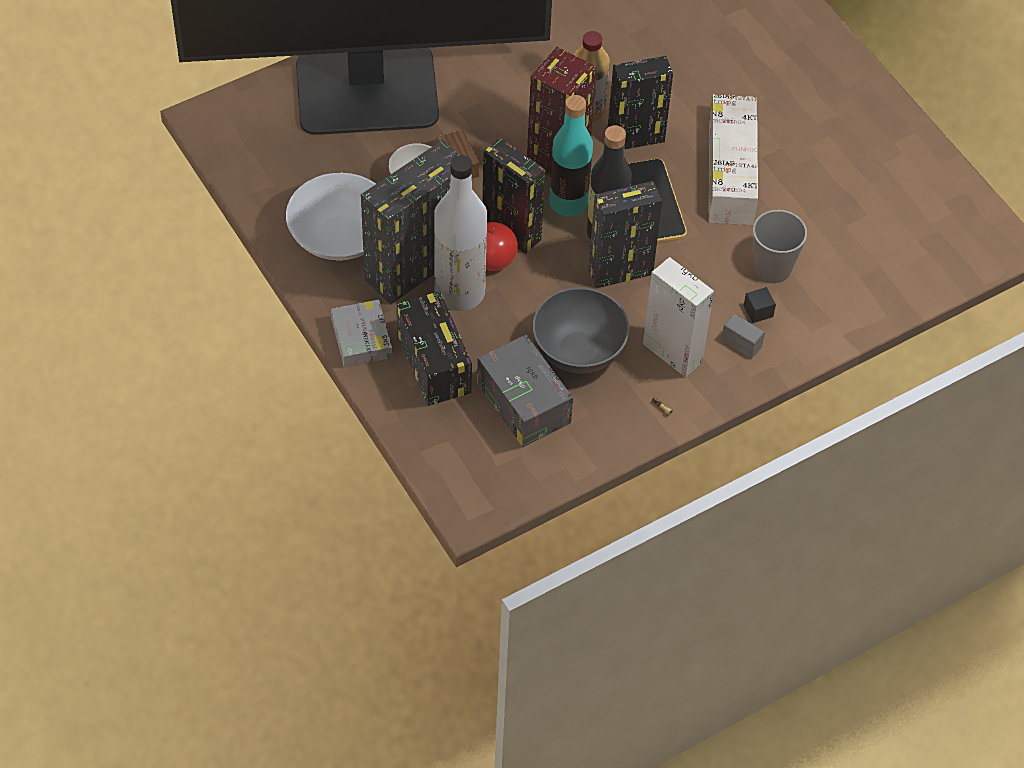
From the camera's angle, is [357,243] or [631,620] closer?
[631,620]

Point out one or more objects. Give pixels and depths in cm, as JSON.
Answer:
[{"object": "block", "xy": [742, 336], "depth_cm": 342.7}]

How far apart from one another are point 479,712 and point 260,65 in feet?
4.91

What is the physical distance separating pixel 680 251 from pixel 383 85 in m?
0.56

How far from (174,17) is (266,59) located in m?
1.18

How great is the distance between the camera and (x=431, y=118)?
3684 millimetres

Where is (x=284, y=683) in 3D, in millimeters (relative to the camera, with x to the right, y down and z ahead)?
(-383, 505, 3936)

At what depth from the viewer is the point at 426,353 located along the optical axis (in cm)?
335.0

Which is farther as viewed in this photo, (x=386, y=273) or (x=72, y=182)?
(x=72, y=182)

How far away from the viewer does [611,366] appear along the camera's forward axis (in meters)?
3.44

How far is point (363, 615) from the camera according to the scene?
13.160 ft

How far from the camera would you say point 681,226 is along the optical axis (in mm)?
3579

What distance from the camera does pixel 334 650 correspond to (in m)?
3.97

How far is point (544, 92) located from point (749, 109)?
355mm

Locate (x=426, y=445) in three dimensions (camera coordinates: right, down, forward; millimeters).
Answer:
(-123, 88, 3356)

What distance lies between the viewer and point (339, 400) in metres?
4.26

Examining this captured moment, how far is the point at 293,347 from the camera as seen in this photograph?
170.01 inches

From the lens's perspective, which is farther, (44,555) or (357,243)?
(44,555)
